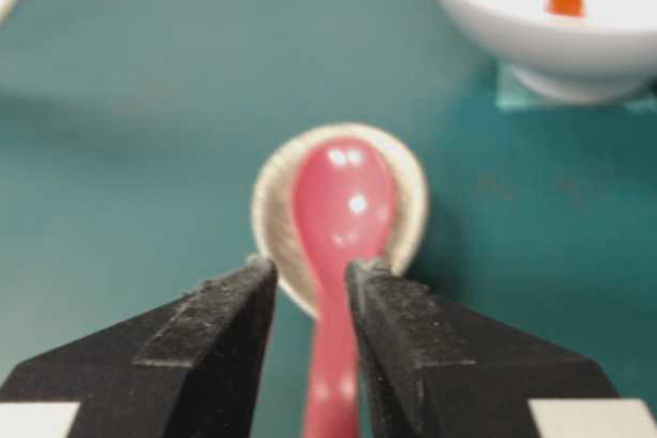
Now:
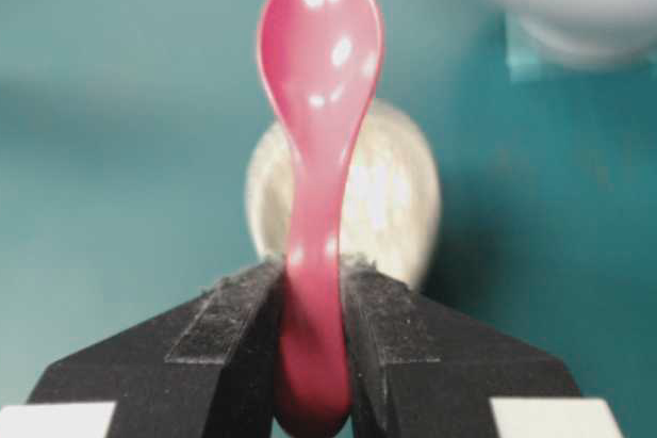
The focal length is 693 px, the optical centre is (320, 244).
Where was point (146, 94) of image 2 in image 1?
[169, 110]
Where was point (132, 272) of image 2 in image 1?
[148, 268]
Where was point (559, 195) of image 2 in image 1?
[541, 217]
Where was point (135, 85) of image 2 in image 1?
[159, 102]
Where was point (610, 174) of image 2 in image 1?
[589, 200]
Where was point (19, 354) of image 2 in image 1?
[40, 336]
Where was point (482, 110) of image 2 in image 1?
[476, 138]
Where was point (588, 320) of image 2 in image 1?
[560, 328]
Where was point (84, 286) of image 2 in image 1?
[103, 278]
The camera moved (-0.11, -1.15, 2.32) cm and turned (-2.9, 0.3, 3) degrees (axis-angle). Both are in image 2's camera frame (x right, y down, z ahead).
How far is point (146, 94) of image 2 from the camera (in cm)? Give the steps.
Match in image 1: (169, 110)
Lens distortion: small
Without the rotation = (169, 110) rotated by (2.9, -0.3, -3) degrees = (156, 81)
Parallax in y = 81 - 94 = -13 px
Pixels from centre = 81 - 244 = -163 px
Depth = (focal length × move down - pixels from centre × move ahead) / parallax = (693 × (-1.15) - (-163) × 2.32) / (-13) = (-796.95 - (-378.16)) / (-13) = -418.79 / (-13) = 32.2 cm
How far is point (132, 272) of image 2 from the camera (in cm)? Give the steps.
Match in image 1: (148, 268)
Lens distortion: small
Without the rotation = (148, 268) rotated by (2.9, -0.3, -3) degrees = (145, 242)
Parallax in y = 242 - 272 = -30 px
Pixels from centre = 242 - 244 = -2 px
Depth = (focal length × move down - pixels from centre × move ahead) / parallax = (693 × (-1.15) - (-2) × 2.32) / (-30) = (-796.95 - (-4.64)) / (-30) = -792.31 / (-30) = 26.4 cm
